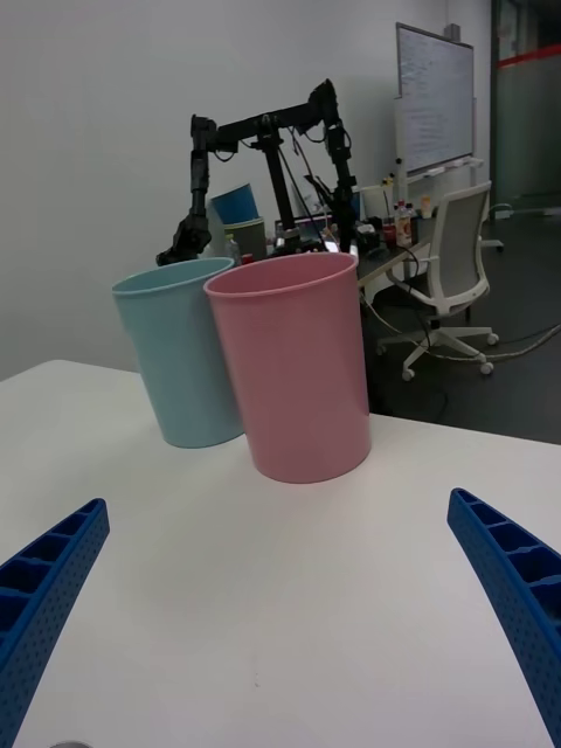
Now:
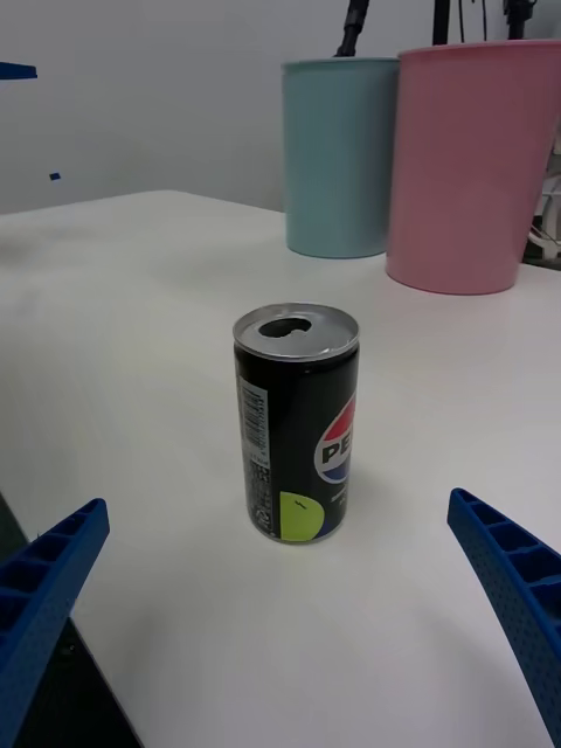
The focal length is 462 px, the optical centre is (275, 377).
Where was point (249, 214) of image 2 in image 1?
[131, 386]
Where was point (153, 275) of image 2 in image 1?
[23, 510]
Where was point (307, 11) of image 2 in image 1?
[174, 148]
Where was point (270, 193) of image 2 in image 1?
hidden
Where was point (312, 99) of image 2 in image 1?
[144, 321]
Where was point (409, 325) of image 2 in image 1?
[265, 544]
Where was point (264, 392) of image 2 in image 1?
out of view
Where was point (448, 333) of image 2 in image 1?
[300, 550]
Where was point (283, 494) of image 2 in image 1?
out of view
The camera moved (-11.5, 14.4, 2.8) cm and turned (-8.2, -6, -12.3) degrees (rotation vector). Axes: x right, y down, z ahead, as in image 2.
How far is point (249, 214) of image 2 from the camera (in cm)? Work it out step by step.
Match in image 1: (131, 386)
Lens distortion: small
Corrected for the turn = (131, 386) rotated by (8.2, 6, 12.3) degrees = (189, 295)
Parallax in y = 295 - 214 = 81 px
Pixels from centre = 295 - 377 = -82 px
Depth = (focal length · move down - pixels from centre · move ahead) / parallax = (462 · 14.4 - (-82) · 2.8) / 81 = (6652.8 - (-229.6)) / 81 = 6882.4 / 81 = 85.0 cm
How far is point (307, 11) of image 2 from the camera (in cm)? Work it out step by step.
Match in image 1: (174, 148)
Lens distortion: too large to triangulate
Depth ≈ 180.2 cm
